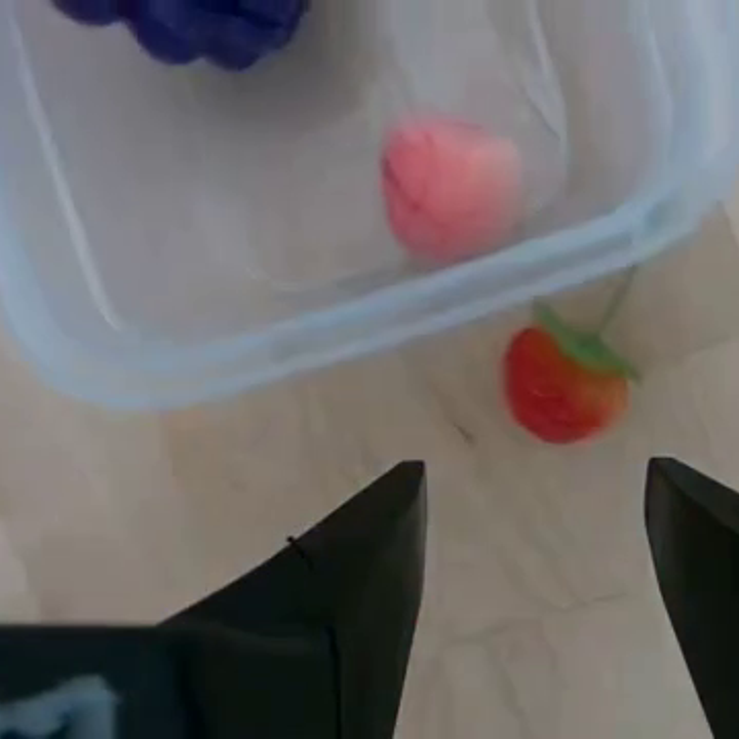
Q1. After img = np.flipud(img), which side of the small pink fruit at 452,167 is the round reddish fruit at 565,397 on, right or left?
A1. right

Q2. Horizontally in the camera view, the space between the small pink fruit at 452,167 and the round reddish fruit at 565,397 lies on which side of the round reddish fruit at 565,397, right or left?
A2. left

